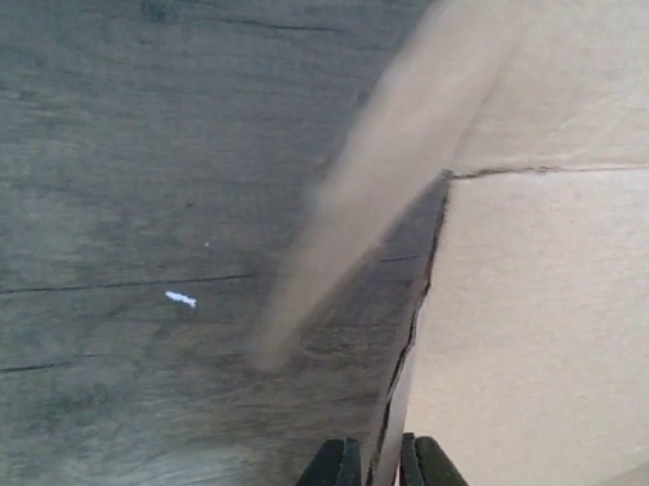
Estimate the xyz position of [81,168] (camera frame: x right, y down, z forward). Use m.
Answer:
(-0.109, -0.033, 0.261)

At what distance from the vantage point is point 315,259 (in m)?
0.293

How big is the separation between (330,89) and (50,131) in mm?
143

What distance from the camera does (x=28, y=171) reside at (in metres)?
0.253

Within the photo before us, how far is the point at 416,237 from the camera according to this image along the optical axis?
319mm

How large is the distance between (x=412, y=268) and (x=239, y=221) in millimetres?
101

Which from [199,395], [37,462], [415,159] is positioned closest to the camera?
[37,462]

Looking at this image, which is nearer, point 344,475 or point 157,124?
point 344,475

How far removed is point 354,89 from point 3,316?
8.23 inches

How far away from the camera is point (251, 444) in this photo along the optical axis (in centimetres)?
26.3

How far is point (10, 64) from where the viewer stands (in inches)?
10.20

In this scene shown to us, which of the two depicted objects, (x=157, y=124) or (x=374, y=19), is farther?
(x=374, y=19)

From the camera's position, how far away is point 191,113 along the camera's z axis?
0.934 ft

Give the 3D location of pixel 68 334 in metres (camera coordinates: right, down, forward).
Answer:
(-0.109, 0.040, 0.245)

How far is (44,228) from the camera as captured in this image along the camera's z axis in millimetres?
250

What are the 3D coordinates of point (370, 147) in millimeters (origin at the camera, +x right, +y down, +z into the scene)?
(27, -55, 319)

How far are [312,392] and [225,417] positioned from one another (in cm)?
4.5

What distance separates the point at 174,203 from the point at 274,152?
59 mm

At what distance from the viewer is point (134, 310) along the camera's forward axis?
25.7 cm

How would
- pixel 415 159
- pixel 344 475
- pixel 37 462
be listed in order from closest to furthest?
pixel 344 475 < pixel 37 462 < pixel 415 159

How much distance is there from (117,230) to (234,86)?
0.096 meters

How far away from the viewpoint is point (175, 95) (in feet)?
0.930

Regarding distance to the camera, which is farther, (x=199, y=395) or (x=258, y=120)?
(x=258, y=120)
